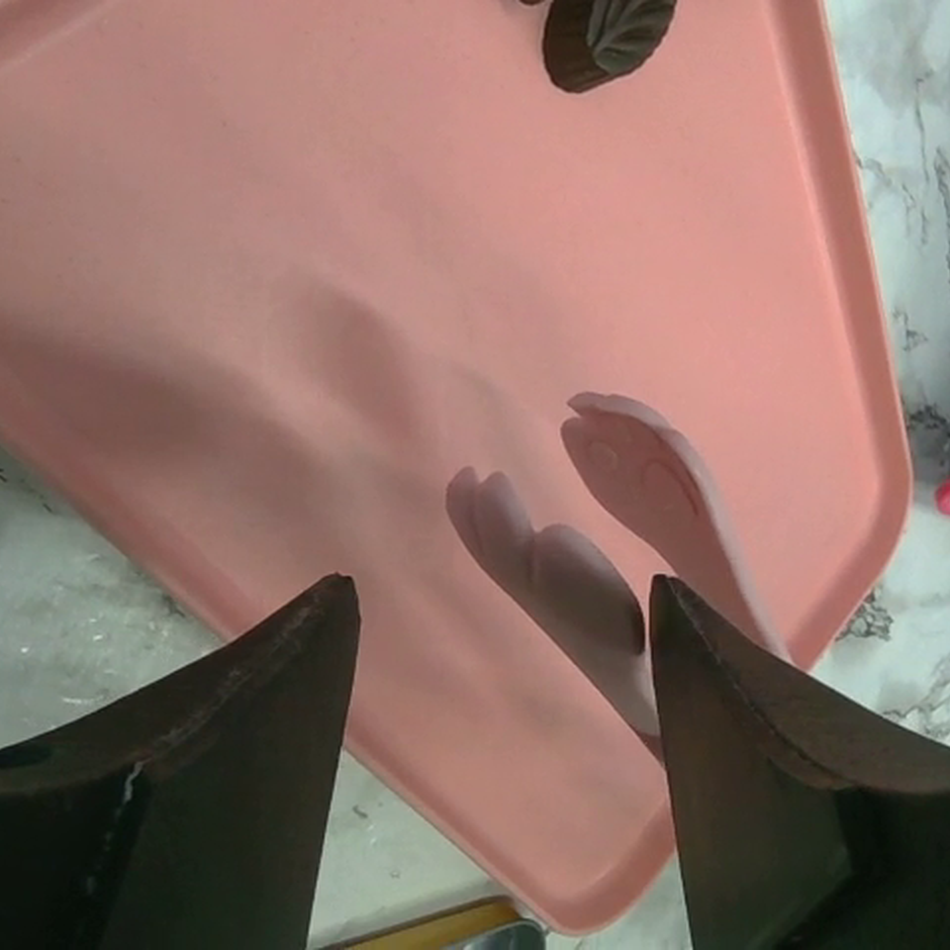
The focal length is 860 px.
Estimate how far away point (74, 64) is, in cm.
13.6
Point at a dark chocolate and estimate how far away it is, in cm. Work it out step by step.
Position in the image: (594, 40)
Edges: (543, 46), (658, 46)
Size in the image = 658 - 543 = 115 px
Actual size ≈ 2.6 cm
Depth = focal length * actual size / size in the image = 860 * 2.6 / 115 = 19.4 cm
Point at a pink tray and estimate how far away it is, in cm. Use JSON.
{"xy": [258, 246], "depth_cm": 16.3}
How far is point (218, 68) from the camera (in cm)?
15.0
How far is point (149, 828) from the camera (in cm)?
6.7
